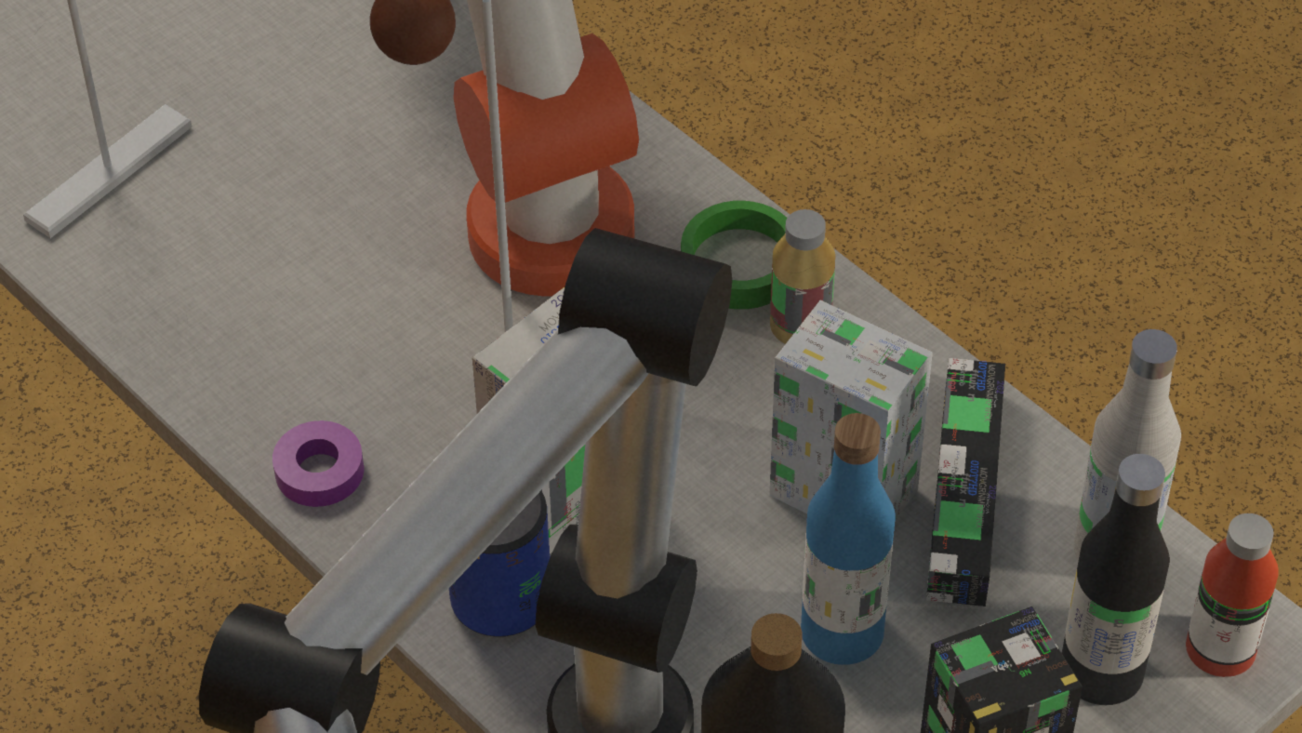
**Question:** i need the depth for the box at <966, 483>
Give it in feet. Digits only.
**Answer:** 7.0

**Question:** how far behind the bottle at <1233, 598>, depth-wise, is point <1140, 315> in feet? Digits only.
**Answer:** 4.7

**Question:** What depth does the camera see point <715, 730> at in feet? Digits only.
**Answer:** 5.7

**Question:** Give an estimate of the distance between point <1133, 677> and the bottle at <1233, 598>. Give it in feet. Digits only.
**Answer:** 0.3

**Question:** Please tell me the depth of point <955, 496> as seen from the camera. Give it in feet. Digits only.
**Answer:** 6.9

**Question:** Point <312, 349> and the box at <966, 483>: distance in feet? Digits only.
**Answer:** 1.7

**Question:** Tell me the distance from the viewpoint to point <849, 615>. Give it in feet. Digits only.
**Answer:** 6.6

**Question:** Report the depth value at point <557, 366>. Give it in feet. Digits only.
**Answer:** 5.7

